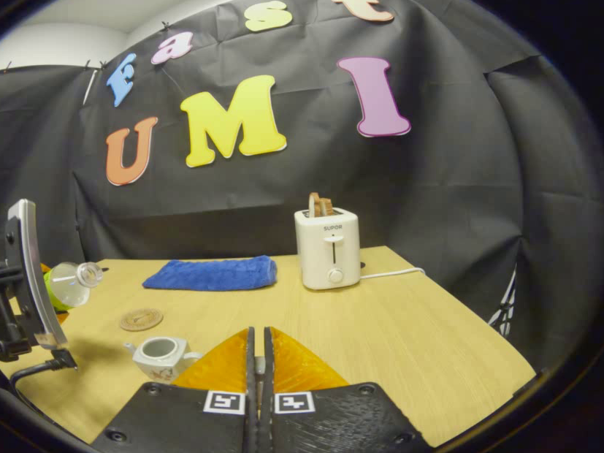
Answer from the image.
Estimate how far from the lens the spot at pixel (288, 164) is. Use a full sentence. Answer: The spot at pixel (288, 164) appears at a camera distance of 66.6 cm.
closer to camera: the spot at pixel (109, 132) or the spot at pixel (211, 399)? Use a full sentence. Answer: Between the spot at pixel (109, 132) and the spot at pixel (211, 399), the lens is nearest to the spot at pixel (211, 399).
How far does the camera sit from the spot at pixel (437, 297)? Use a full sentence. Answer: In camera coordinates, the spot at pixel (437, 297) has a depth of 37.3 cm.
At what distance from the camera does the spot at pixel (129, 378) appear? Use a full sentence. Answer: From the viewpoint of this photo, the spot at pixel (129, 378) is 17.7 cm away.
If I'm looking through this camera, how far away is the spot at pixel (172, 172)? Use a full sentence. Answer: Measured from the camera, the spot at pixel (172, 172) is 72.1 cm away.
